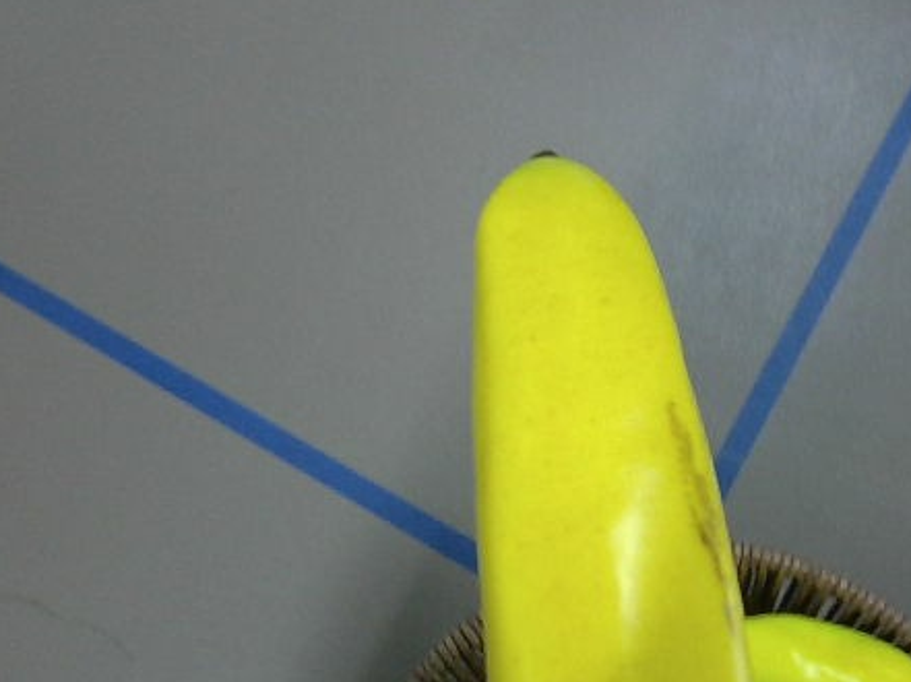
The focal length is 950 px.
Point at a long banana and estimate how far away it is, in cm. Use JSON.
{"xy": [618, 664], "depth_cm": 12.9}
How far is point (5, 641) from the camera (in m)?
0.359
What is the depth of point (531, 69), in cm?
40.7
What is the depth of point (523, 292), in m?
0.164
